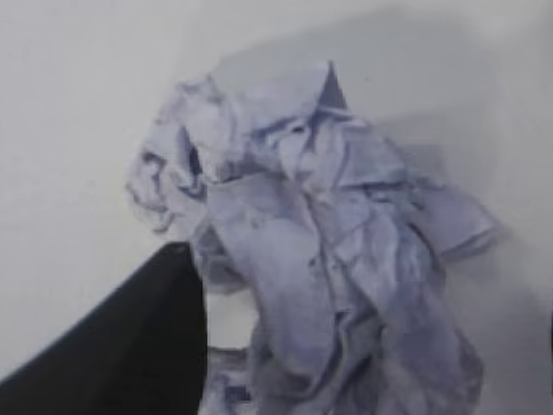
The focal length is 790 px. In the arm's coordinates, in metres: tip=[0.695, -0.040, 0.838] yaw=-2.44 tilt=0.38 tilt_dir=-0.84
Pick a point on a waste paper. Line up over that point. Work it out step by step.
Waste paper: at (317, 280)
Where the gripper would land: (373, 262)
Error right in the picture ≈ -0.008 m
Error up in the picture ≈ -0.002 m
Picture right, in the arm's axes = (cos(yaw), sin(yaw)) = (cos(-2.44), sin(-2.44)) = (-0.764, -0.645)
Picture up, in the arm's axes = (-sin(yaw), cos(yaw)) = (0.645, -0.764)
Move = error right × picture right + error up × picture up = -0.008 × (-0.764, -0.645) + (-0.002) × (0.645, -0.764) = (0.005, 0.007) m
Target = tip + move = (0.695, -0.040) + (0.005, 0.007) = (0.700, -0.033) m
Length of the move = √(0.005² + 0.007²) = 0.009 m
Lined up to begin with (within 0.02 m)? 0.009 < 0.02, so yes
